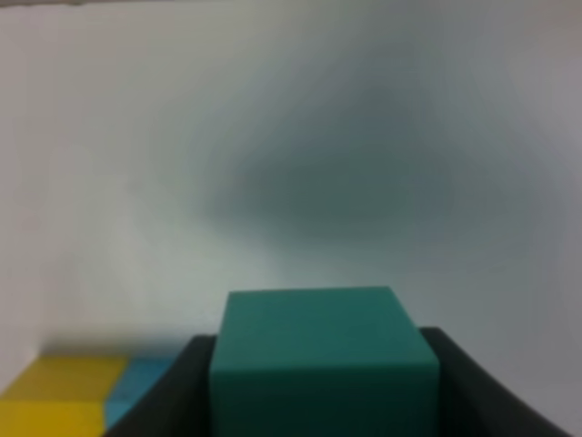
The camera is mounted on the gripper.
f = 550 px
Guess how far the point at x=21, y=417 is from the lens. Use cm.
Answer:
Approximately 20.5 cm.
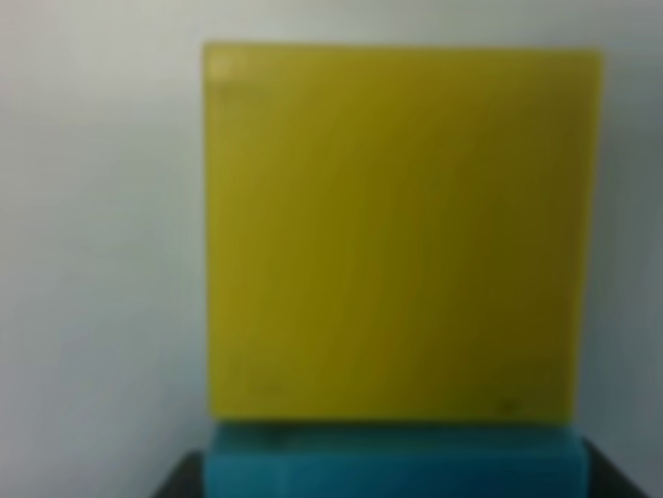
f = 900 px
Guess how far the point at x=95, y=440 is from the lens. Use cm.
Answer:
Approximately 13.6 cm.
